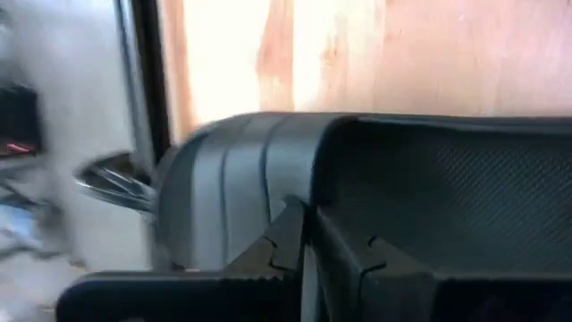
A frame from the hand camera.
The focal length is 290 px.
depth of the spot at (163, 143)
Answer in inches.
roughly 7.6 inches
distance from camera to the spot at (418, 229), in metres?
roughly 0.123 metres
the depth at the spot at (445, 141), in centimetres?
roughly 10.9 centimetres
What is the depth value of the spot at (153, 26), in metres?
roughly 0.170 metres
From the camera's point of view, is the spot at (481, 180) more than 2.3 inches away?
yes
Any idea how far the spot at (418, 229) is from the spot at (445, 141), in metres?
roughly 0.039 metres
